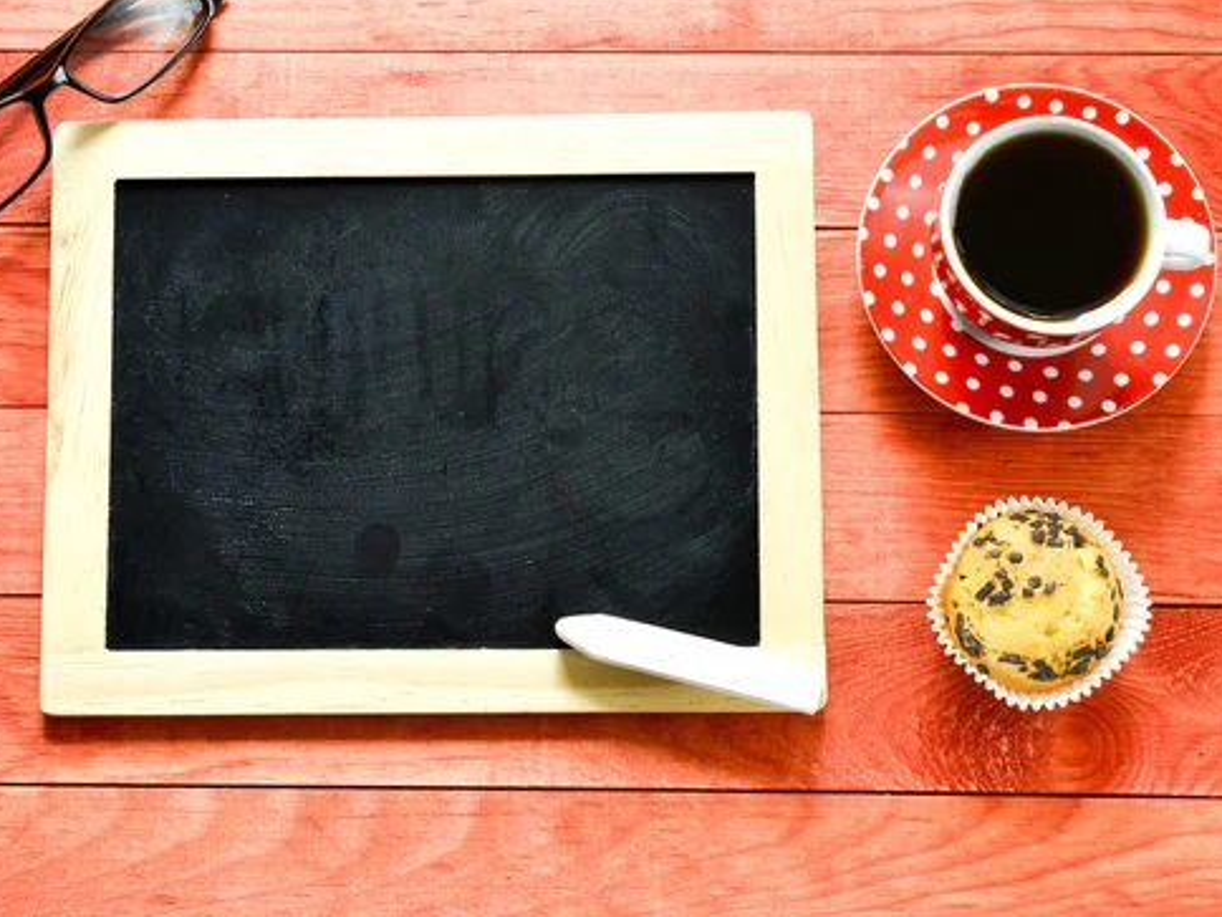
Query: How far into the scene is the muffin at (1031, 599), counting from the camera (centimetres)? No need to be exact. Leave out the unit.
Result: 69
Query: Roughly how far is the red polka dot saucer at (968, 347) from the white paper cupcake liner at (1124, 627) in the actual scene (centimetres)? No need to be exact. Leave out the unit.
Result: 11
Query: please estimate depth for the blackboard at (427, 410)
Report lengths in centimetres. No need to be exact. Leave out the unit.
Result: 73
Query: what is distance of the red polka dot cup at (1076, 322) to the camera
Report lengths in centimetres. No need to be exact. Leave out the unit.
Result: 68
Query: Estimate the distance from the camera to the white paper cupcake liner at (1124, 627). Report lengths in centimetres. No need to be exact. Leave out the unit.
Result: 72
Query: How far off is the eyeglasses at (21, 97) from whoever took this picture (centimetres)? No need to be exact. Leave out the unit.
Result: 73
